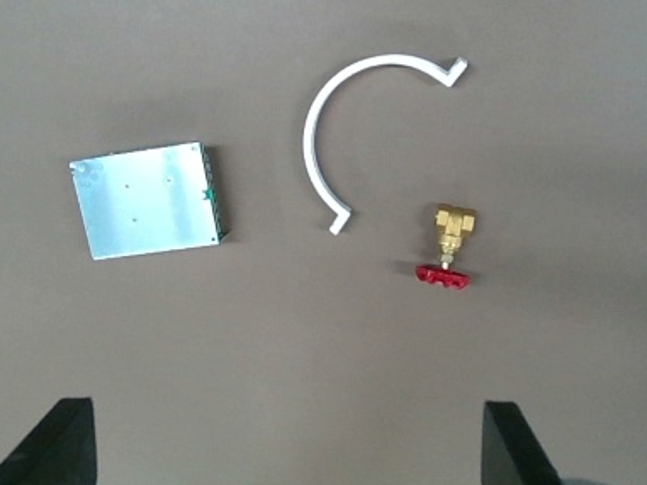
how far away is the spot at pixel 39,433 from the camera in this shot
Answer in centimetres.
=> 13.6
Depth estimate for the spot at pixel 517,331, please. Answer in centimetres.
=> 65.6
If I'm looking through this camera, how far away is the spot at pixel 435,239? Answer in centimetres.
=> 63.9
